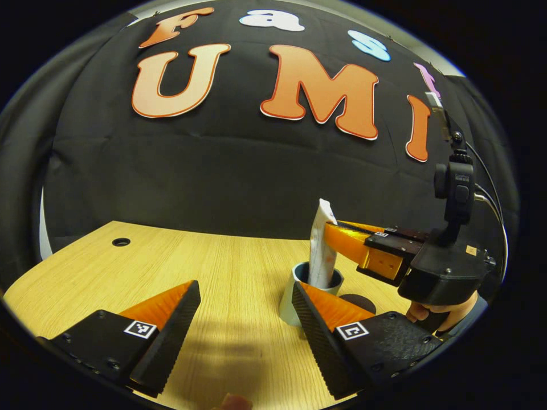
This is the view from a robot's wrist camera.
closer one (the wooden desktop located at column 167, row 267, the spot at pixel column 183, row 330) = the spot at pixel column 183, row 330
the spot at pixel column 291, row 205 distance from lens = 0.559m
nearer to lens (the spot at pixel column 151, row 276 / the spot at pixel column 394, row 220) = the spot at pixel column 151, row 276
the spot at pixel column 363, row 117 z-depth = 0.474m
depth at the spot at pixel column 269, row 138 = 0.474m
